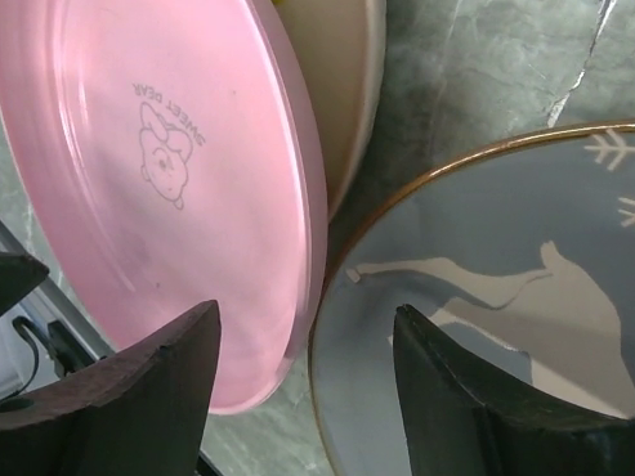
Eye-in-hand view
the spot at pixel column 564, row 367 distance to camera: 14 centimeters.
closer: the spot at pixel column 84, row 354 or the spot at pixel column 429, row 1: The spot at pixel column 429, row 1.
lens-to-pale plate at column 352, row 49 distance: 15 centimeters.
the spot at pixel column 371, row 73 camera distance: 15 centimeters.
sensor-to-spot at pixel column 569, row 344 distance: 13 centimeters.
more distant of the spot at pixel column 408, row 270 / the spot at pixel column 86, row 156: The spot at pixel column 86, row 156.
